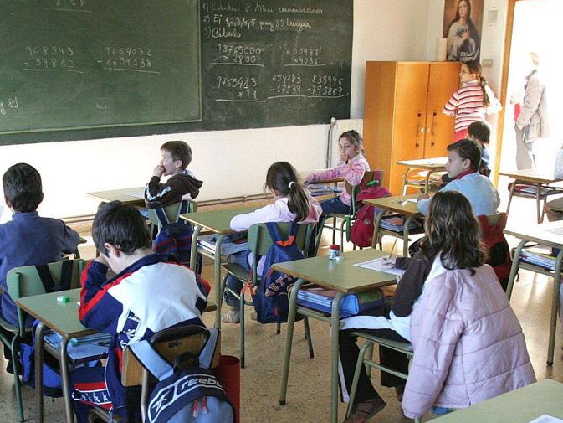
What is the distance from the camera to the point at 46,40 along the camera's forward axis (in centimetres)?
609

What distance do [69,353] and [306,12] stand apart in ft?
19.9

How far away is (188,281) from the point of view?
2.24 metres

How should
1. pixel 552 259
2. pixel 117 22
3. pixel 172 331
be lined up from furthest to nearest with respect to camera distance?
pixel 117 22 → pixel 552 259 → pixel 172 331

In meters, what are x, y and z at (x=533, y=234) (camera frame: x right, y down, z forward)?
(1.41, 0.13, 4.01)

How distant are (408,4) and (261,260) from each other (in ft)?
19.9

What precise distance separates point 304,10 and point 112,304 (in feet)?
20.3

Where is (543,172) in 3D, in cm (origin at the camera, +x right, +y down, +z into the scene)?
(238, -36, 650)

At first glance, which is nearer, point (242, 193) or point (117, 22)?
point (117, 22)

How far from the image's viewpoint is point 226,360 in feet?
7.36

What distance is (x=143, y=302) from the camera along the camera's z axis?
214 cm

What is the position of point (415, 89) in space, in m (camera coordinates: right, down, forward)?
(1.59, -1.47, 8.36)

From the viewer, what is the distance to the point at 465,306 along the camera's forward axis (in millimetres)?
2469

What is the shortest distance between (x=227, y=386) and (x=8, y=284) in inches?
43.6

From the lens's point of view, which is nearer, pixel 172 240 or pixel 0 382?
pixel 0 382

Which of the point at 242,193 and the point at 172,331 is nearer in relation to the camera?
the point at 172,331

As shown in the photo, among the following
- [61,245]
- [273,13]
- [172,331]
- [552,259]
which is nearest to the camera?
[172,331]

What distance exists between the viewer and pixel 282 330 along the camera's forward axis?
171 inches

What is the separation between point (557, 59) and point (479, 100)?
217 cm

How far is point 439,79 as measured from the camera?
8589 millimetres

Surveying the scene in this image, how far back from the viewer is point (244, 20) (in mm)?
7390

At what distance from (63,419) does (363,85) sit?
6335mm

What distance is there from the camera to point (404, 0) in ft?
28.6
